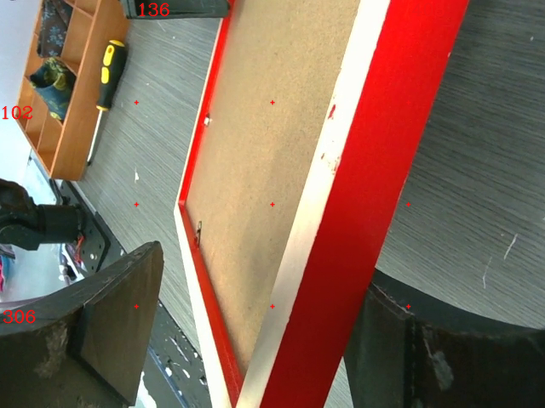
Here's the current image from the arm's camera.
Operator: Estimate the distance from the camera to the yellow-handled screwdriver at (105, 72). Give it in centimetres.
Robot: 52.3 cm
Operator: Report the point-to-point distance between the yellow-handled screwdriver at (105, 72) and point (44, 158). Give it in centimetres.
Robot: 20.2 cm
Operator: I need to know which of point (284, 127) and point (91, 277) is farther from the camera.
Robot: point (284, 127)
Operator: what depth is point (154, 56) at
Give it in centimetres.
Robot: 48.7 cm
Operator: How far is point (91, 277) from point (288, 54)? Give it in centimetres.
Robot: 14.2 cm
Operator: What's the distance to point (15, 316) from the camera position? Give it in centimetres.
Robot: 7.4 cm
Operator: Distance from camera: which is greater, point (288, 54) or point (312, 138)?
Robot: point (288, 54)
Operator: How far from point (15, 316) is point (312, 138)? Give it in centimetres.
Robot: 10.8 cm
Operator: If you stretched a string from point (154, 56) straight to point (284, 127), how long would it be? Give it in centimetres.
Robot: 39.3 cm
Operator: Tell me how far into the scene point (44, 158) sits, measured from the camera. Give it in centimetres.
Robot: 60.5 cm
